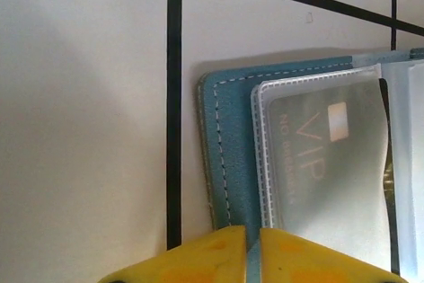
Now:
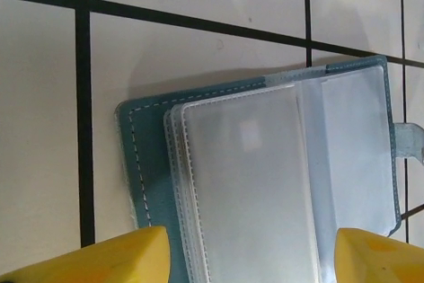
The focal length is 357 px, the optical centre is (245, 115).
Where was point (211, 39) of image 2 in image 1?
[301, 11]
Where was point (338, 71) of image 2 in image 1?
[422, 57]
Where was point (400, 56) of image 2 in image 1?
out of view
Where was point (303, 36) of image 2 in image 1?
[388, 14]
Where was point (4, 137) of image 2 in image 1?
[94, 106]
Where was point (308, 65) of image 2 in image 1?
[393, 46]
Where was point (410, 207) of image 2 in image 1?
out of view
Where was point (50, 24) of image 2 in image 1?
out of view
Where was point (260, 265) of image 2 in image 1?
hidden
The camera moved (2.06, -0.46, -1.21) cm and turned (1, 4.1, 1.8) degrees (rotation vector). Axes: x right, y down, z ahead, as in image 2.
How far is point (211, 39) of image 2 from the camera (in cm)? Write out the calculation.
Match in image 1: (301, 11)
Lens distortion: small
With the camera's turn undone = (301, 11) rotated by (-1, -4.1, -1.8) degrees = (272, 17)
Parallax in x = 272 - 211 = 61 px
Pixels from centre = 272 - 245 = 27 px
Depth = (focal length * move right - pixels from centre * move ahead) / parallax = (357 * 2.06 - 27 * (-1.21)) / 61 = (735.42 - (-32.67)) / 61 = 768.09 / 61 = 12.6 cm
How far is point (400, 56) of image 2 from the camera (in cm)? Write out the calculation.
Match in image 1: out of view, so can't triangulate
Depth by eye: about 22.7 cm
